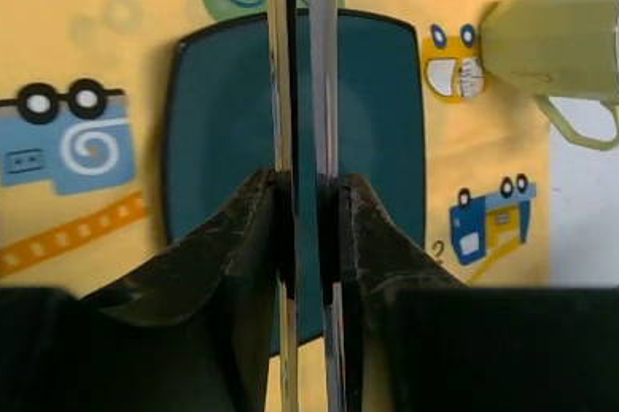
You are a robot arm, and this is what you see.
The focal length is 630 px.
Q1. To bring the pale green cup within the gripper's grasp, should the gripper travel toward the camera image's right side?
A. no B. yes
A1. B. yes

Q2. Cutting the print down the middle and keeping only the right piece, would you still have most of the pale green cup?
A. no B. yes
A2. B. yes

